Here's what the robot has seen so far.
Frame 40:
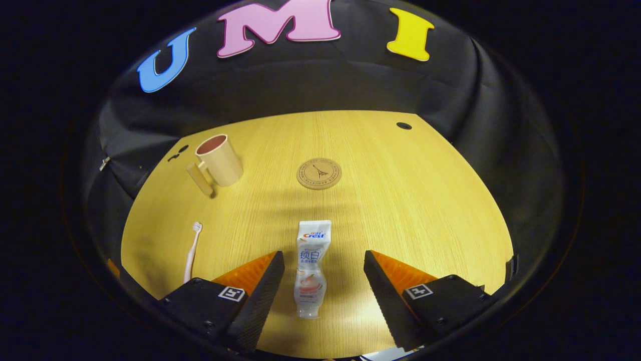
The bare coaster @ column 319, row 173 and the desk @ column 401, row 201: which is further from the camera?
The bare coaster is more distant.
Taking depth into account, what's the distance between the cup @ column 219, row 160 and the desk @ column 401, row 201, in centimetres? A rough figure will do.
My estimate is 37 centimeters.
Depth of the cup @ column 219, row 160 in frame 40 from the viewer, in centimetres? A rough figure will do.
27 centimeters or so.
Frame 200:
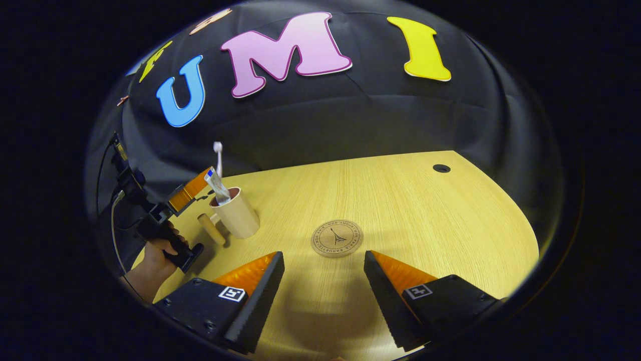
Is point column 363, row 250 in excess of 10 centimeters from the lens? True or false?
true
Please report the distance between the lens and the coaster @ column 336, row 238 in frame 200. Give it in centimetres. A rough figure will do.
The depth is 27 centimeters.
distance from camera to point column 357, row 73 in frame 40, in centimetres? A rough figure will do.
The camera is 41 centimeters from point column 357, row 73 in frame 40.
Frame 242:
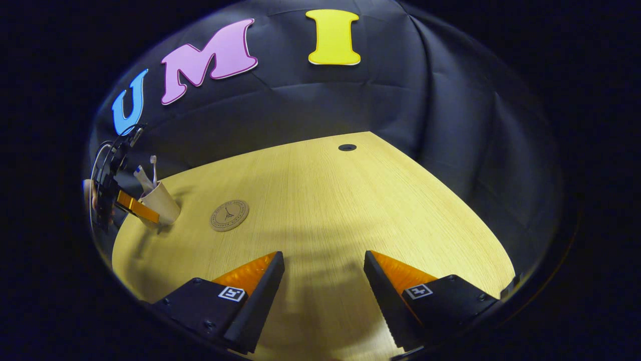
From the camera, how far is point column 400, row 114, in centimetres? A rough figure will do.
Close to 51 centimeters.
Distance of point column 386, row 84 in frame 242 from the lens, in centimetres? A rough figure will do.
That's 43 centimeters.
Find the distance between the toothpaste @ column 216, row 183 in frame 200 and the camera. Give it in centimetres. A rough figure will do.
It's 24 centimeters away.
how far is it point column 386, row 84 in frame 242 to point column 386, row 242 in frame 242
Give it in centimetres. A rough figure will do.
Looks like 57 centimeters.
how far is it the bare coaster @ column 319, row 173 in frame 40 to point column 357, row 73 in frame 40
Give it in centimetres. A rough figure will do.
42 centimeters
